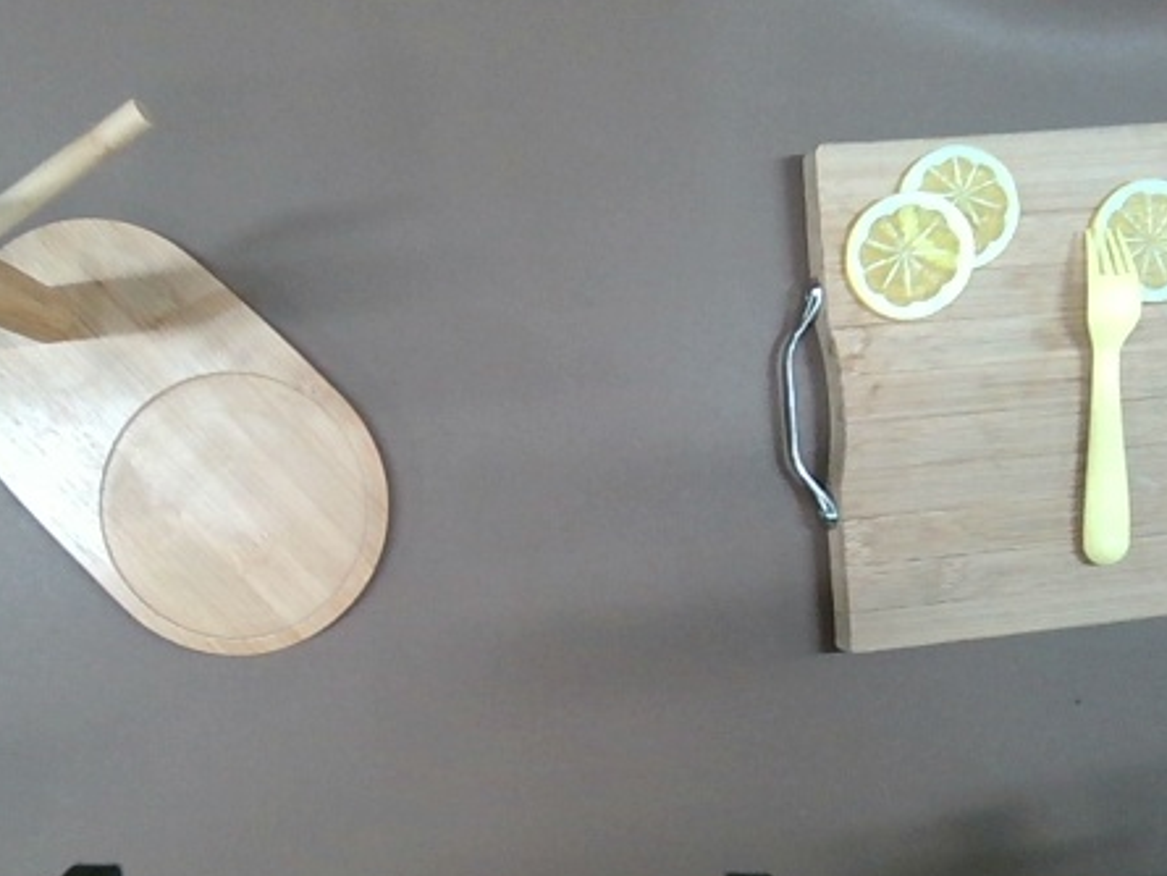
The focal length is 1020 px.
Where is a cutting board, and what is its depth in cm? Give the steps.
Pixel: (961, 402)
Endpoints: (1059, 133), (1094, 622)
Span in pixels = √((1094 - 1059)² + (622 - 133)²) = 490 px
Actual span ≈ 23.5 cm
Depth = focal length × actual span / span in pixels = 1020 × 23.5 / 490 = 48.9 cm
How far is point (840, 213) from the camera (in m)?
0.47
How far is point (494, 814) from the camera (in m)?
0.49
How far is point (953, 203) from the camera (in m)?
0.47
